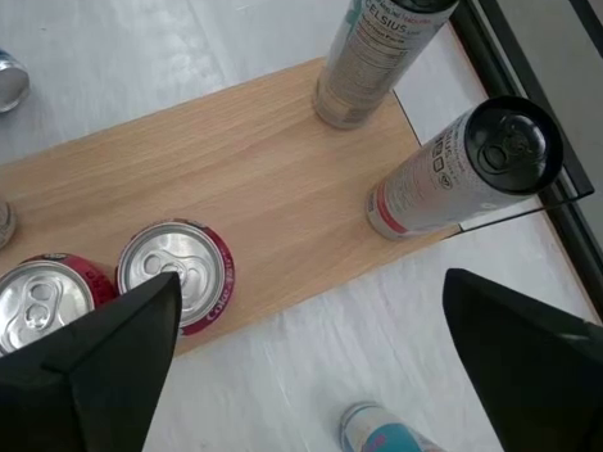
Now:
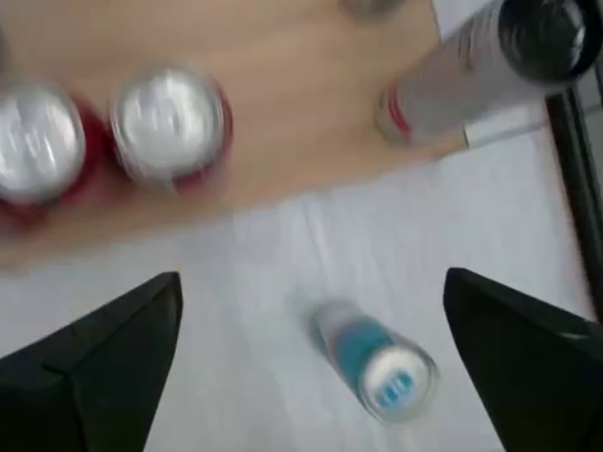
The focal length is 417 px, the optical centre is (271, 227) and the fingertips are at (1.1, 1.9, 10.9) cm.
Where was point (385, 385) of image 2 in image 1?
out of view
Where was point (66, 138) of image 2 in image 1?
[77, 304]
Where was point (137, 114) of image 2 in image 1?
[141, 272]
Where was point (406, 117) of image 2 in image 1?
[396, 218]
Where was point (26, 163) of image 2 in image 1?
[39, 334]
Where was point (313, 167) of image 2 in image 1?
[315, 273]
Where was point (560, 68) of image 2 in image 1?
[526, 181]
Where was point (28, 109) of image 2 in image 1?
[40, 283]
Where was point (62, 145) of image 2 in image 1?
[72, 311]
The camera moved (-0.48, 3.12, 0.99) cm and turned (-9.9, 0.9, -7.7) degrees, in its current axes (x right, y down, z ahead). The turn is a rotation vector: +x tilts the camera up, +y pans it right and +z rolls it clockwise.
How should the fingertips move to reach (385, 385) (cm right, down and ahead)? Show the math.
Same point in image 1: out of view, so can't triangulate
Estimated depth ~ 25.4 cm
Right of the camera = (x - centre x) * depth / focal length = (385 - 271) * 25.4 / 417 = 6.9 cm
Down from the camera = (y - centre y) * depth / focal length = (385 - 227) * 25.4 / 417 = 9.6 cm
From the fingertips = (right, down, depth) - fingertips = (6.9, 9.6, 25.4) - (1.1, 1.9, 10.9) = (5.8, 7.7, 14.5) cm
If I closed now, would that point be between the fingertips? no
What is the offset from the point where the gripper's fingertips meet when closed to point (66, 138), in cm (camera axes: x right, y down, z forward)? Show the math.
Same point in image 1: (77, 304)
Lens distortion: small
With the camera's turn undone = (77, 304) rotated by (9.9, -0.9, 7.7) degrees = (68, 205)
Disparity in y = 205 - 138 = 67 px
Pixels from centre = 205 - 227 = -22 px
Depth = (focal length * move down - pixels from centre * move ahead) / disparity = (417 * 3.12 - (-22) * 0.99) / 67 = (1301.04 - (-21.78)) / 67 = 1322.82 / 67 = 19.7 cm
Right of the camera = (x - centre x) * depth / focal length = (66 - 271) * 19.7 / 417 = -9.7 cm
Down from the camera = (y - centre y) * depth / focal length = (138 - 227) * 19.7 / 417 = -4.2 cm
From the fingertips = (right, down, depth) - fingertips = (-9.7, -4.2, 19.7) - (1.1, 1.9, 10.9) = (-10.8, -6.1, 8.8) cm
If I closed now, would that point be between the fingertips? no
